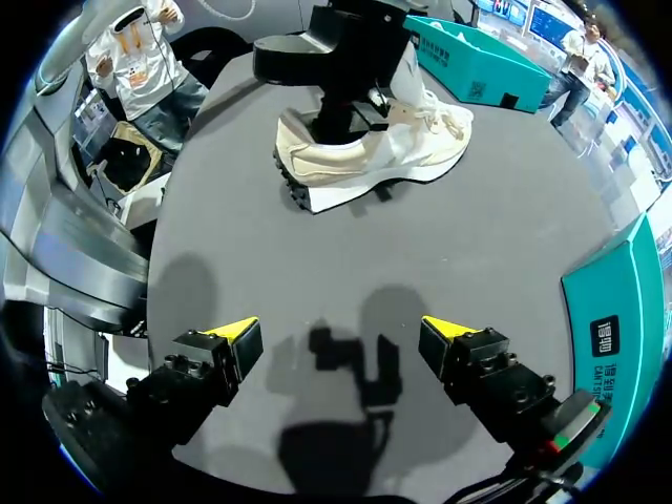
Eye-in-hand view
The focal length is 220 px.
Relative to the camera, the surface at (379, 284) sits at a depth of 0.229 m.
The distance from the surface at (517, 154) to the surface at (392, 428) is 0.472 m.
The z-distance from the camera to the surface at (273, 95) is 0.403 m.
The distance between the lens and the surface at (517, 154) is 0.298 m.
